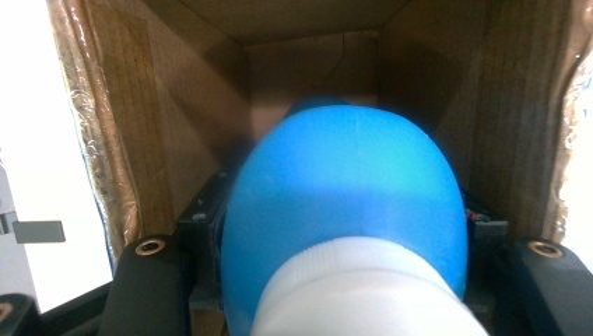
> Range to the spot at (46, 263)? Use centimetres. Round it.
28
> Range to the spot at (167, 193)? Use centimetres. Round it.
8
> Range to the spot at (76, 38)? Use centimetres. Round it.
6
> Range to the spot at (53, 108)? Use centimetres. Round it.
25
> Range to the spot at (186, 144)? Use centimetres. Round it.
11
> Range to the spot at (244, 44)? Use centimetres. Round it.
20
